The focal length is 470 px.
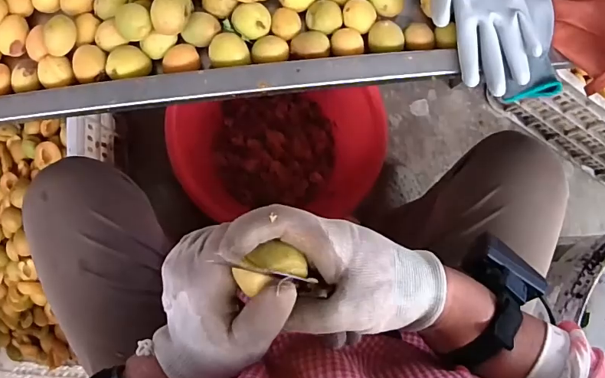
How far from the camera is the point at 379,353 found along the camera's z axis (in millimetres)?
336

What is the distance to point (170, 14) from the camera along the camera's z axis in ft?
1.35

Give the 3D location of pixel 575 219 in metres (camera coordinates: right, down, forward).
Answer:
(0.604, 0.087, 0.929)

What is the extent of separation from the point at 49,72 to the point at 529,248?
53.8cm

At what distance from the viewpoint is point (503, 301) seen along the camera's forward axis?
30.6 cm

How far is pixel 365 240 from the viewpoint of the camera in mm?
286

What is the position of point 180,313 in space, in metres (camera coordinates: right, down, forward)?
(-0.077, 0.080, 0.286)

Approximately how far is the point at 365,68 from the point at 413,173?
1.587 ft

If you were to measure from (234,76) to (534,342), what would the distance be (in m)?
0.34

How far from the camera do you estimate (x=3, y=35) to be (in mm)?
426

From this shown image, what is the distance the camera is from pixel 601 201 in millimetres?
929

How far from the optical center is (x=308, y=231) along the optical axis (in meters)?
0.27

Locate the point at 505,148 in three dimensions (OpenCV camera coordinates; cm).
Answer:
(22.0, -3.9, 47.9)

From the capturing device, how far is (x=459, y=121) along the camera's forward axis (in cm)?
90.2

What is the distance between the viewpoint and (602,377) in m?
0.30

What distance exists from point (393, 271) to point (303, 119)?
1.979 ft

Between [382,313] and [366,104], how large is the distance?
1.430 feet
